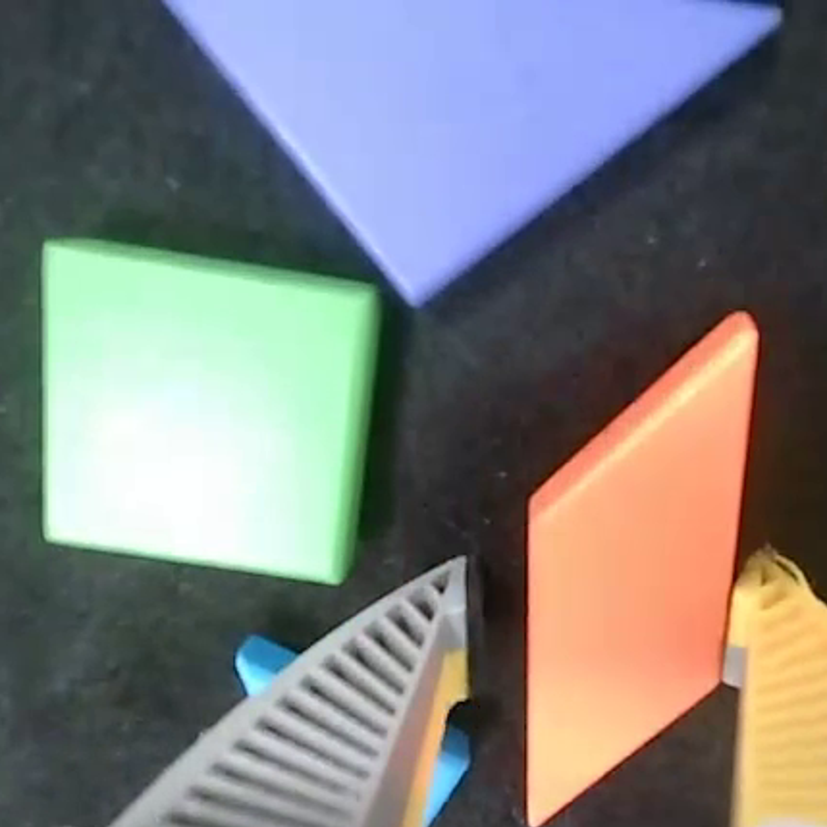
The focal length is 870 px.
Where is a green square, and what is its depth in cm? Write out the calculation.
Location: (205, 409)
Edges: (40, 388), (366, 434)
Size in pixels = √((366 - 40)² + (434 - 388)²) = 329 px
Actual size ≈ 3.5 cm
Depth = focal length × actual size / size in pixels = 870 × 3.5 / 329 = 9.3 cm
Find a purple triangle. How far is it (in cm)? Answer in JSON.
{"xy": [455, 116], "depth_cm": 8.8}
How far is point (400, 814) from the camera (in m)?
0.09
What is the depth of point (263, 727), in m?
0.09
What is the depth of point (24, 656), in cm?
11.6
